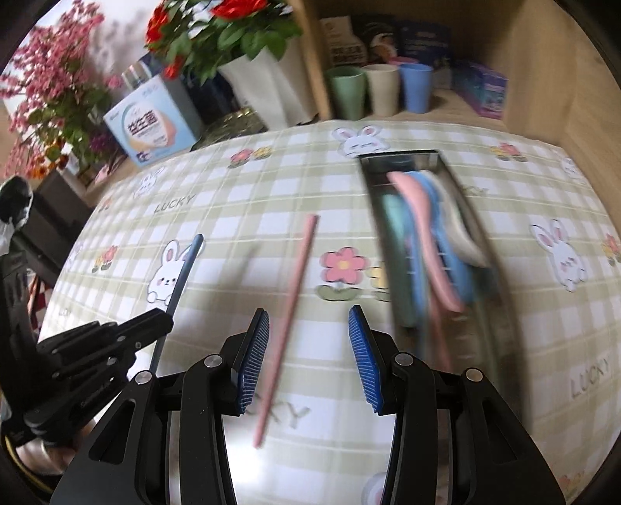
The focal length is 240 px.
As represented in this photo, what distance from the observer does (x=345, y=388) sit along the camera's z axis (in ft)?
0.516

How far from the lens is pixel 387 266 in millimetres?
166

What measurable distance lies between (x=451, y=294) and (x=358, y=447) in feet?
0.450

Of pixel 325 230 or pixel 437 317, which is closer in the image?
pixel 437 317

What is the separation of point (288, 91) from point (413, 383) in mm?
453

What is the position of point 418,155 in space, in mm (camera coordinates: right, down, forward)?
(123, -112, 226)

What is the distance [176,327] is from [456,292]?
26.6 cm

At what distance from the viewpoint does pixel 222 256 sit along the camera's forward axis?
255 mm

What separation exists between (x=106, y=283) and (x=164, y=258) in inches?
5.81

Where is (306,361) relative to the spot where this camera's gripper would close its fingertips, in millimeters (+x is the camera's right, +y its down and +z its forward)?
(-1, 44, 46)

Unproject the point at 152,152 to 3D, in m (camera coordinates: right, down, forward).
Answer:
(-0.458, -0.314, 0.558)

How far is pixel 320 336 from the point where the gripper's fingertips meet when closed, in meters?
0.062

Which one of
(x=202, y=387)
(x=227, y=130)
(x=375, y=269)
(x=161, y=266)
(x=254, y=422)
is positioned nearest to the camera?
(x=202, y=387)

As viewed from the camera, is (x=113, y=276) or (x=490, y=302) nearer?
(x=490, y=302)

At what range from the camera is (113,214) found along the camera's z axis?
0.418 m

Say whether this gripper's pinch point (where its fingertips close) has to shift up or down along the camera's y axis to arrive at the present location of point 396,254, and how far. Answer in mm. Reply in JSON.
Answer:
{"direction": "up", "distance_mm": 40}

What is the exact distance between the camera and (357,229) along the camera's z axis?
235 millimetres

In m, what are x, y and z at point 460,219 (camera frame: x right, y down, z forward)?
(0.134, -0.034, 0.175)

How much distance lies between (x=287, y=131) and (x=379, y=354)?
16.10 inches

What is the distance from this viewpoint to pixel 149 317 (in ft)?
0.506

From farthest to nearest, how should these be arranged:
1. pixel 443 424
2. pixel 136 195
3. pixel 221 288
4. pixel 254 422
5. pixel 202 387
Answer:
pixel 136 195
pixel 221 288
pixel 254 422
pixel 443 424
pixel 202 387

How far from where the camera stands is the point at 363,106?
1.361 feet

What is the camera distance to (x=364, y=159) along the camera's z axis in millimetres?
234

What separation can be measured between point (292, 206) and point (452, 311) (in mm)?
202

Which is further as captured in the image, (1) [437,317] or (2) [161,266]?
(2) [161,266]

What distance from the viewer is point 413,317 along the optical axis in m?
0.163

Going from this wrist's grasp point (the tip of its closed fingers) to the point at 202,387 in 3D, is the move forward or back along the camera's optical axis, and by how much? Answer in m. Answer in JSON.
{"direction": "back", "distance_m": 0.066}
